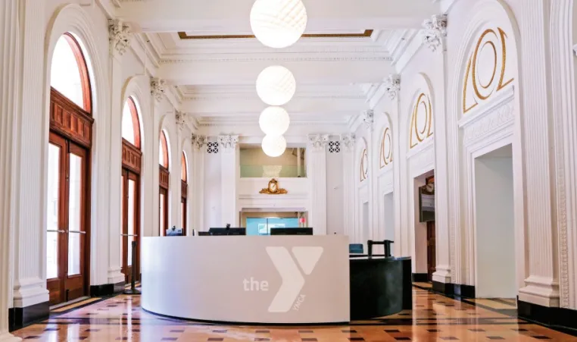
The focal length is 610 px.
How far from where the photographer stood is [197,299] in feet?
21.1

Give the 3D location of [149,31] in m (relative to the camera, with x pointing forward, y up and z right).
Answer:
(10.84, 2.49, -2.48)

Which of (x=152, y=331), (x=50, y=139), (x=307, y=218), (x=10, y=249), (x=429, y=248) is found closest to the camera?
(x=10, y=249)

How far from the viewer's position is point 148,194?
1321cm

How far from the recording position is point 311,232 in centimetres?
800

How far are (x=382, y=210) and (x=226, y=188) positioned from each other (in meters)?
7.13

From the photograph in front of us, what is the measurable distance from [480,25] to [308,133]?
12813 mm

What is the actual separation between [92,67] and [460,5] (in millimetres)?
5751

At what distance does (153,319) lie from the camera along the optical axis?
666 centimetres

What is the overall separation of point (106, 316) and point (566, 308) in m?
4.98

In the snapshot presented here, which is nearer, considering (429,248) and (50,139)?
(50,139)

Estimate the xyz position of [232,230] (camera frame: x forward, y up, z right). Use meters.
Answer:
(9.01, -0.88, -0.84)

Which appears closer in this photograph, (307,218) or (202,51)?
(202,51)

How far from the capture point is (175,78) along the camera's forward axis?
553 inches

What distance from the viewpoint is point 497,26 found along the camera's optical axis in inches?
315

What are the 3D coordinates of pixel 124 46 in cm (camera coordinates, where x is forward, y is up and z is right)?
(1052, 215, -284)

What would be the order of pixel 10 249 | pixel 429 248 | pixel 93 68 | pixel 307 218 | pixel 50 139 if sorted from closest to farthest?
pixel 10 249 → pixel 50 139 → pixel 93 68 → pixel 429 248 → pixel 307 218

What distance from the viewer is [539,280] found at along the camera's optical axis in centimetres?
645

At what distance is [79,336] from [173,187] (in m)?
11.1

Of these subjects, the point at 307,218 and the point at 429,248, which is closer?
the point at 429,248

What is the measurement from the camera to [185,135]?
19250mm

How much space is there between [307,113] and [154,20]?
8.46 metres

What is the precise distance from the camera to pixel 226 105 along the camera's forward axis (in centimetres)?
1802
